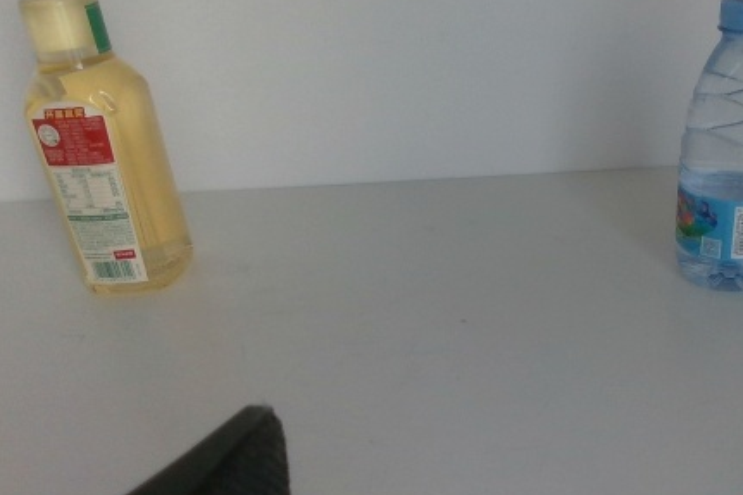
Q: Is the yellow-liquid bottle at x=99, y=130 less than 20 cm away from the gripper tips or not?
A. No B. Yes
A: A
